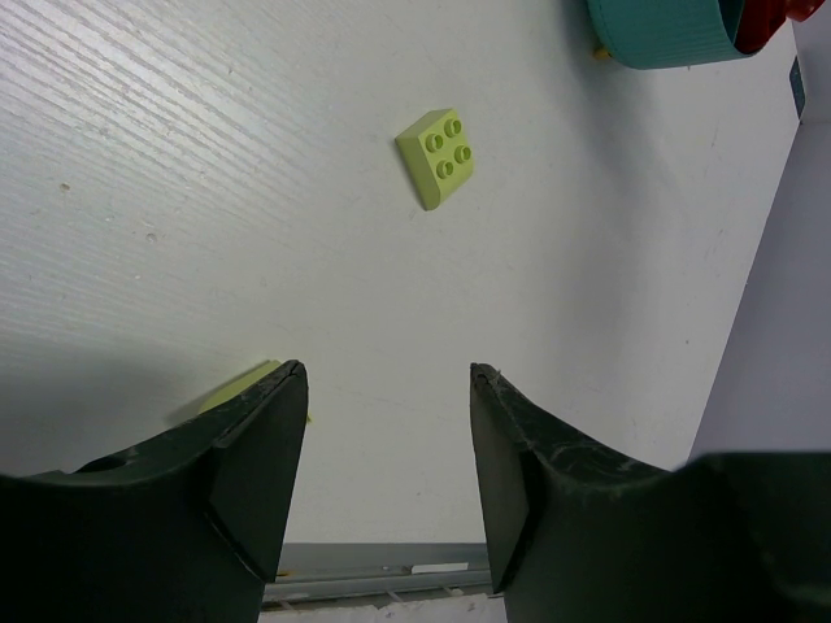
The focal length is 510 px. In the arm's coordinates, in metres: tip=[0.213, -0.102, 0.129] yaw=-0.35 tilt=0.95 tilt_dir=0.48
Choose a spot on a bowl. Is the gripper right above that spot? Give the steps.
Bowl: pixel (662, 33)
Spot straight below the gripper: (218, 308)
Error right in the picture ≈ 0.273 m
Error up in the picture ≈ 0.152 m
Picture right, in the arm's axes = (cos(yaw), sin(yaw)) = (cos(-0.35), sin(-0.35)) = (0.939, -0.343)
Picture up, in the arm's axes = (-sin(yaw), cos(yaw)) = (0.343, 0.939)
Move = error right × picture right + error up × picture up = 0.273 × (0.939, -0.343) + 0.152 × (0.343, 0.939) = (0.308, 0.049) m
Target = tip + move = (0.213, -0.102) + (0.308, 0.049) = (0.521, -0.053) m
Distance to move = √(0.308² + 0.049²) = 0.312 m
Lined up (within 0.02 m)? 0.312 ≥ 0.02, so no
